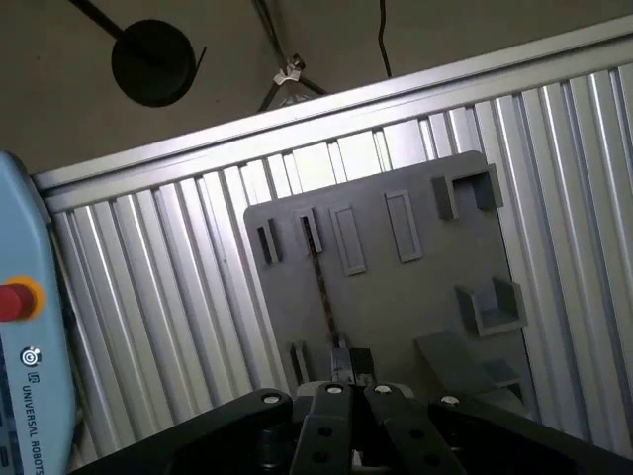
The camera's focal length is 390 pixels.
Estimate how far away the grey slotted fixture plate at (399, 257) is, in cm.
33.2
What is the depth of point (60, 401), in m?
0.32
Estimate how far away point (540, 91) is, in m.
0.32
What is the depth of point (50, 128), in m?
1.15
